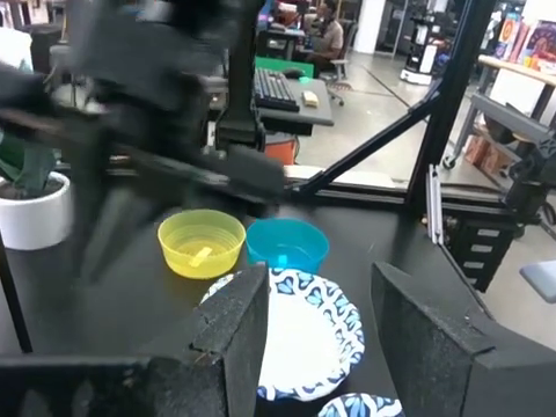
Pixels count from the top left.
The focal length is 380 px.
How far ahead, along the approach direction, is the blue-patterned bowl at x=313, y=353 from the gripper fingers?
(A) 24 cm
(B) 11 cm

A

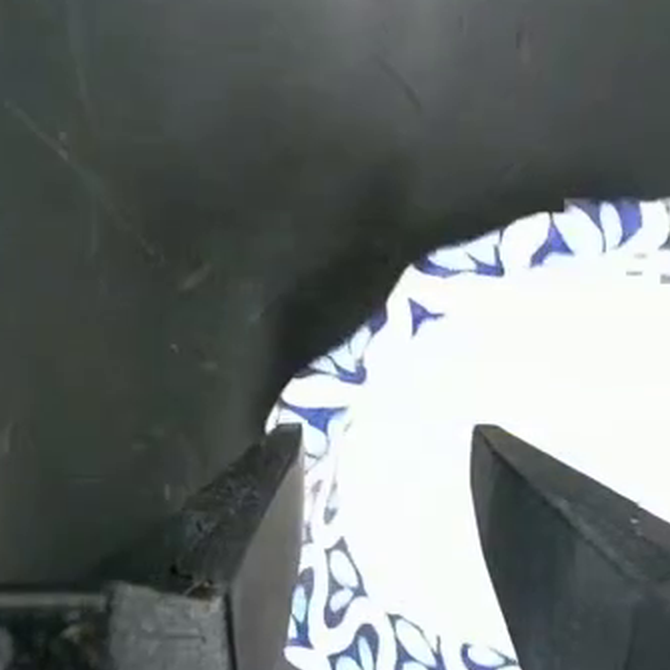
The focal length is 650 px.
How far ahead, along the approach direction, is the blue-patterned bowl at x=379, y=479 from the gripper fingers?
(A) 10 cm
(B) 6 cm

B

